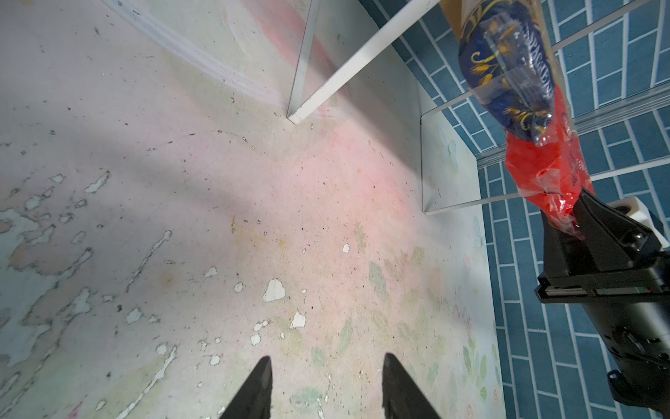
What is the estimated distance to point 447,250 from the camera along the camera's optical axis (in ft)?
1.523

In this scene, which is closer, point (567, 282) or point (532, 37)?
point (532, 37)

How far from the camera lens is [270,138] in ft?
0.752

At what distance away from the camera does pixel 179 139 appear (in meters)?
0.176

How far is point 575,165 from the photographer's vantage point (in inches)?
7.44

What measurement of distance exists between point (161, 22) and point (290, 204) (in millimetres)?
164

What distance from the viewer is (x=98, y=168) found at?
14.3 cm

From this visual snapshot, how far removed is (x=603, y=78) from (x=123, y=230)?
0.857 metres

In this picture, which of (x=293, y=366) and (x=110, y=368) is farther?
(x=293, y=366)

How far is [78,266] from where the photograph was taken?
13.0cm

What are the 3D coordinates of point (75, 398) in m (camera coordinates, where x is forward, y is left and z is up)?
(0.121, 0.131, -0.082)

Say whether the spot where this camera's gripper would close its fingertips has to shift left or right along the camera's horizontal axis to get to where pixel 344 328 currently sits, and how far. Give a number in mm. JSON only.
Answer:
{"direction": "right", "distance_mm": 21}

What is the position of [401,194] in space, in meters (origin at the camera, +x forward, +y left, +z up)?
(0.383, -0.123, 0.052)

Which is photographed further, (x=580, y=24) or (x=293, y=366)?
(x=580, y=24)

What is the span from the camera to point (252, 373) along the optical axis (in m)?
0.084

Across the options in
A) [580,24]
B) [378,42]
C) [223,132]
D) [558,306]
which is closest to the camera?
[378,42]

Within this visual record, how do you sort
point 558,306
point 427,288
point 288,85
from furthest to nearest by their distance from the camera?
point 558,306 > point 427,288 > point 288,85

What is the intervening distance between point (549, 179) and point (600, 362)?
58.9cm

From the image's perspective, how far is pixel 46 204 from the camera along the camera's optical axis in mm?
127

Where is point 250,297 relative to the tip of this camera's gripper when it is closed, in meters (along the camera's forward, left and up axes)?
(0.097, 0.061, -0.001)

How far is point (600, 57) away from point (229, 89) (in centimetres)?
71.1

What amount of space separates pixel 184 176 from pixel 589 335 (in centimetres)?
79.4

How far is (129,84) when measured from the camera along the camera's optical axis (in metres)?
0.161

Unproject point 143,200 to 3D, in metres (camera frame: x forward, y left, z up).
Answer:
(0.155, 0.120, 0.018)

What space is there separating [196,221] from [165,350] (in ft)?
0.265

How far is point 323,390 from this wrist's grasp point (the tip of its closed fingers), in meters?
0.156

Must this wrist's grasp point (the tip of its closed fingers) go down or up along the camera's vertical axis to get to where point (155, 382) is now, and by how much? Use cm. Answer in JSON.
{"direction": "down", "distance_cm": 3.6}
